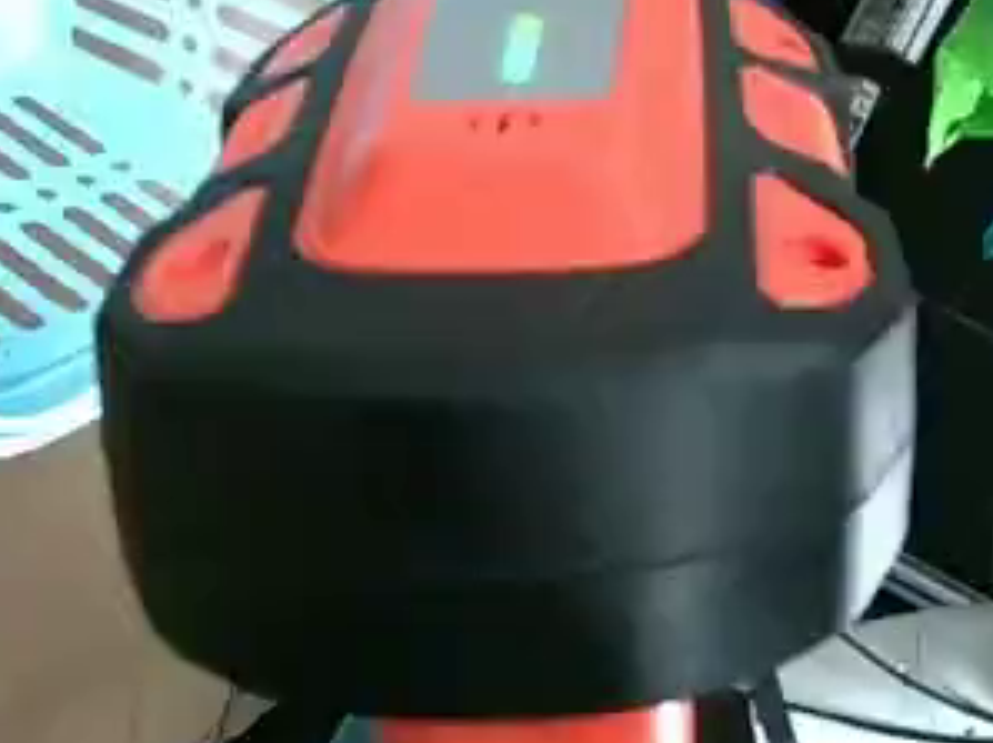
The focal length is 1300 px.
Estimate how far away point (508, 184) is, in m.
0.102
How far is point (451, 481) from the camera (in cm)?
8.8
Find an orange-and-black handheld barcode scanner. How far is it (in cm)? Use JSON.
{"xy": [508, 364], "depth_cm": 8.7}
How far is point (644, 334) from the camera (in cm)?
8.9
